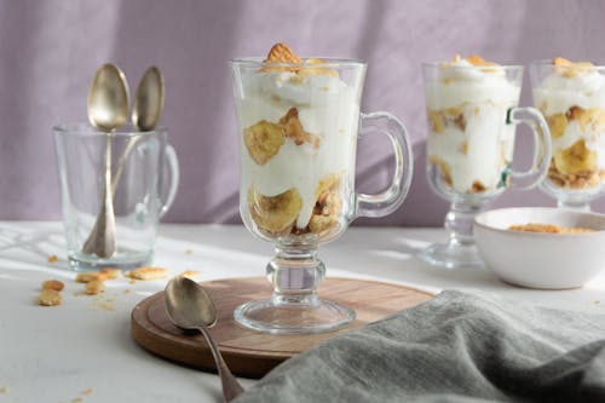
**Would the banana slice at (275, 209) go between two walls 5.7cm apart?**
Yes

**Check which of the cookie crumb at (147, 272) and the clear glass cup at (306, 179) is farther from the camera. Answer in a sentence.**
In terms of distance to the camera, between the cookie crumb at (147, 272) and the clear glass cup at (306, 179) the larger belongs to the cookie crumb.

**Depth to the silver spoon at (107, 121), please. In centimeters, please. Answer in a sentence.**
The silver spoon at (107, 121) has a depth from the camera of 111.0cm.

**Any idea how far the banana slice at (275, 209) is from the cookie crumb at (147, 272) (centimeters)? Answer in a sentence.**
Measured point to point, the banana slice at (275, 209) and the cookie crumb at (147, 272) are 17.0cm apart.

